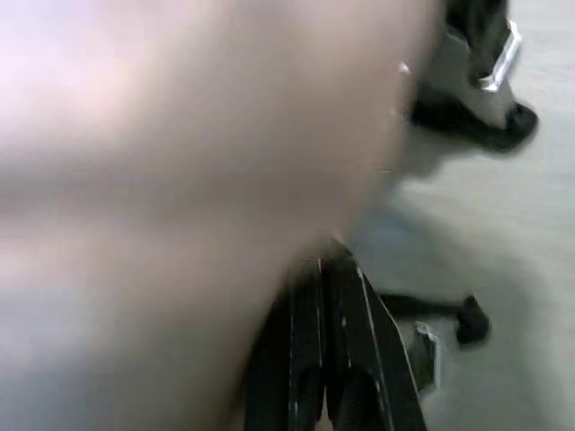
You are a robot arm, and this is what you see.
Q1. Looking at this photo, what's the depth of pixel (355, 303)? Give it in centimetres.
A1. 7.2 cm

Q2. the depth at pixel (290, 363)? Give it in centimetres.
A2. 6.5 cm

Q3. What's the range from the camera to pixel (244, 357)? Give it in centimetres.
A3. 6.7 cm

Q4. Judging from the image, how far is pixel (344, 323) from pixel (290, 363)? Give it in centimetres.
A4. 1.2 cm

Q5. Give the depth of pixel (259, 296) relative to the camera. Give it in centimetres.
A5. 6.9 cm

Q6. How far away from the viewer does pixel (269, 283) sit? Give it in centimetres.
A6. 7.1 cm

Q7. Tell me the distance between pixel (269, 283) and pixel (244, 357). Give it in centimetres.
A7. 1.4 cm

